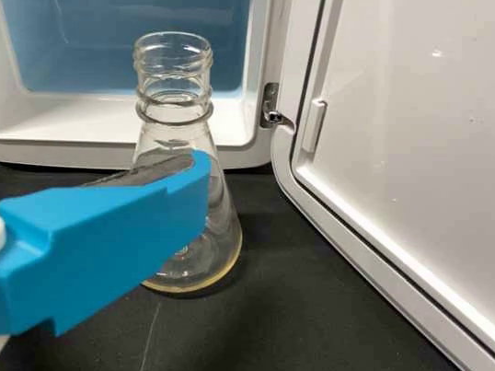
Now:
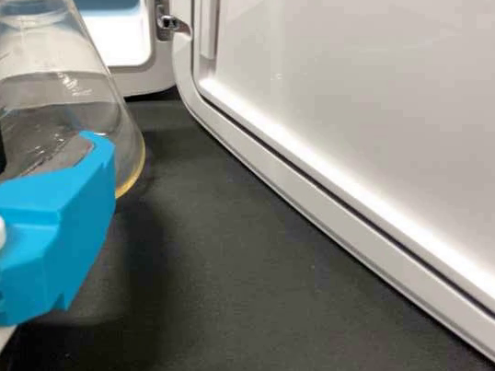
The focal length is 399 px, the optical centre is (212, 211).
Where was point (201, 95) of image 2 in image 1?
[297, 179]
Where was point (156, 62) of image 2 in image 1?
[256, 143]
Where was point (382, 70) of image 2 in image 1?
[478, 194]
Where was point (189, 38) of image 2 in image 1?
[291, 132]
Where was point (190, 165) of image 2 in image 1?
[281, 238]
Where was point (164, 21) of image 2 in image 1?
[270, 116]
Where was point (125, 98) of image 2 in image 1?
[224, 171]
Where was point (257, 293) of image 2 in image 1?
out of view
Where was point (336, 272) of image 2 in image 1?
[420, 361]
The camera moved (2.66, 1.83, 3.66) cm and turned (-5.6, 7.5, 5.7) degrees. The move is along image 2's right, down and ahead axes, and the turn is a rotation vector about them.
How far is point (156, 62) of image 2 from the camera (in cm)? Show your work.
In image 1: (256, 143)
Lens distortion: small
Without the rotation = (256, 143) rotated by (5.6, -7.5, -5.7) degrees = (195, 101)
Parallax in x = 195 − 156 = 39 px
Pixels from centre = 195 − 212 = -17 px
Depth = (focal length × move right − pixels from centre × move ahead) ÷ parallax = (399 × 2.66 − (-17) × 3.66) ÷ 39 = (1061.34 − (-62.22)) ÷ 39 = 1123.56 ÷ 39 = 28.8 cm
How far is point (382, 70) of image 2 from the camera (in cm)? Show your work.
In image 1: (478, 194)
Lens distortion: small
Without the rotation = (478, 194) rotated by (5.6, -7.5, -5.7) degrees = (406, 135)
Parallax in y = 135 − 70 = 65 px
Pixels from centre = 135 − 211 = -76 px
Depth = (focal length × move down − pixels from centre × move ahead) ÷ parallax = (399 × 1.83 − (-76) × 3.66) ÷ 65 = (730.17 − (-278.16)) ÷ 65 = 1008.33 ÷ 65 = 15.5 cm
